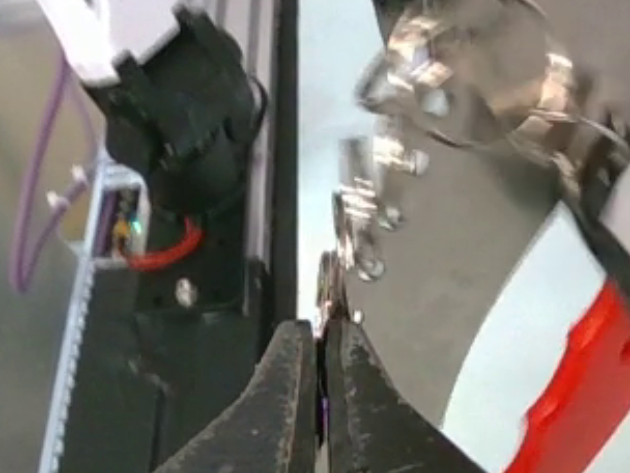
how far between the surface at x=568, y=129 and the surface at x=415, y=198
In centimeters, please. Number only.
3.0
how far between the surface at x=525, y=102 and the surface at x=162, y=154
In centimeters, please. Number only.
40.1
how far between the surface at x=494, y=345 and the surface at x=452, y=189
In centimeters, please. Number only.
39.7
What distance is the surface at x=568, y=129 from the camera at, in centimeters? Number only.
15.1
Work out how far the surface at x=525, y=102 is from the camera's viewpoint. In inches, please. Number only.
5.9
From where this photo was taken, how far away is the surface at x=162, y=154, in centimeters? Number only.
53.0
